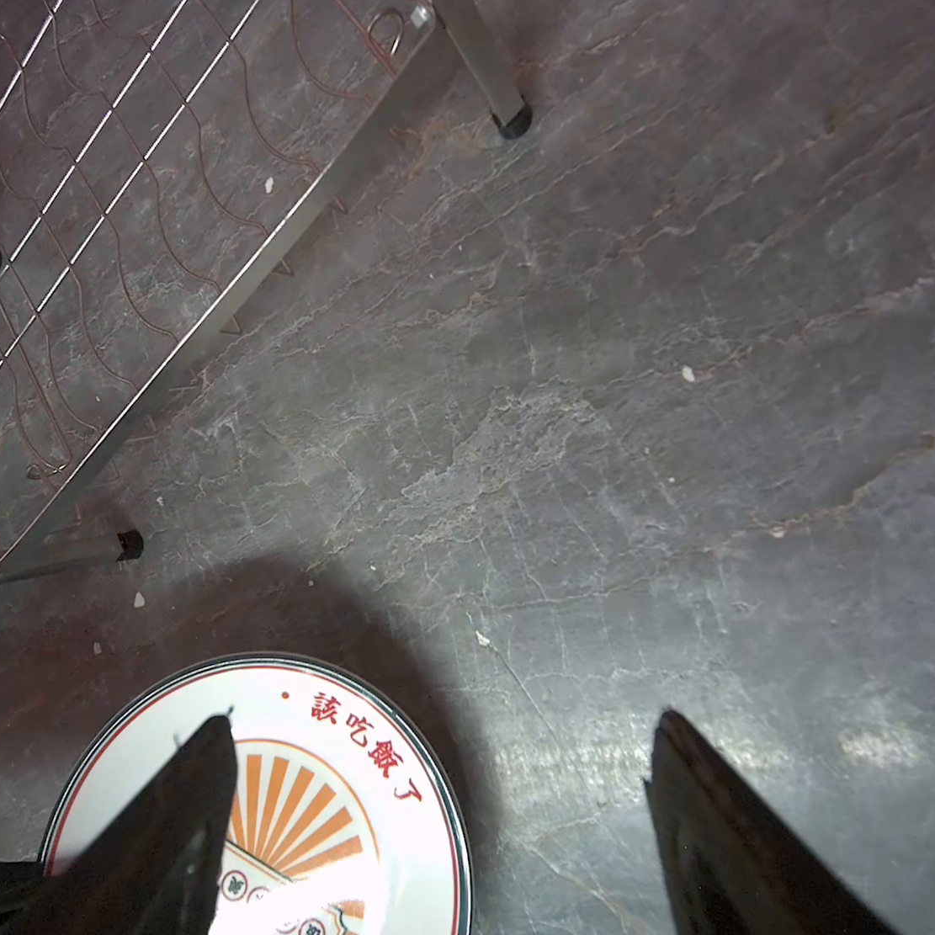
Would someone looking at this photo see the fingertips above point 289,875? yes
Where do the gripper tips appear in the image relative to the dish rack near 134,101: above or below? below
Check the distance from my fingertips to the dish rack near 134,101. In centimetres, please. 40.2 cm
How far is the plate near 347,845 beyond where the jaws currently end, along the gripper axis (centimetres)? 9.2 cm
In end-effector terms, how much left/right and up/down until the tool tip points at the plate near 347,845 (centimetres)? left by 4.2 cm, down by 18.7 cm
